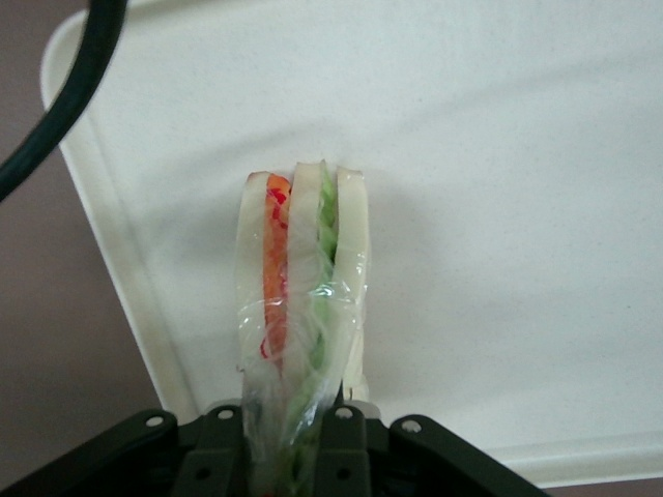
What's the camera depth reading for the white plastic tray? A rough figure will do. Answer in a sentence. The white plastic tray sits about 17 cm away.
